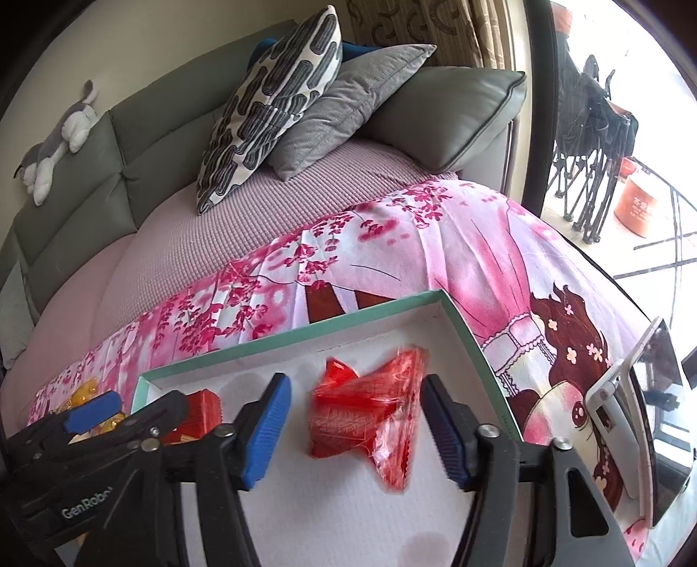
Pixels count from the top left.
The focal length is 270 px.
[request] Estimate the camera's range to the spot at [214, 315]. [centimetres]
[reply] 26.5 cm
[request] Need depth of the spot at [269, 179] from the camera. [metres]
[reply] 0.425 m
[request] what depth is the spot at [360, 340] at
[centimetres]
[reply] 20.9 cm
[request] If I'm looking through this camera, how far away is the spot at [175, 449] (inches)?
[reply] 2.6 in
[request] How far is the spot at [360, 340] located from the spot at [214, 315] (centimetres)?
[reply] 16.8 cm
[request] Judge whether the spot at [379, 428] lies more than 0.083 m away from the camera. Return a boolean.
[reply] true
